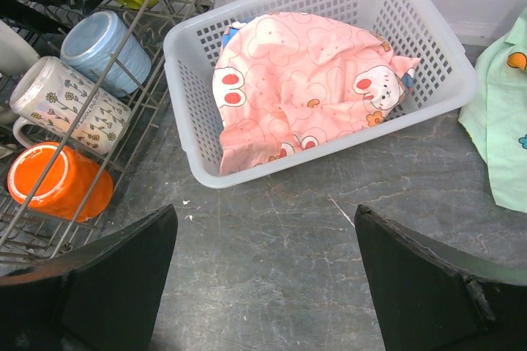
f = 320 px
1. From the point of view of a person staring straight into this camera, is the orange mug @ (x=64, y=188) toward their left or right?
right
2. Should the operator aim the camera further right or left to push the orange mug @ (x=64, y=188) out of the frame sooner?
right
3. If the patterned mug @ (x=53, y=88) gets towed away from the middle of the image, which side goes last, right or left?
right
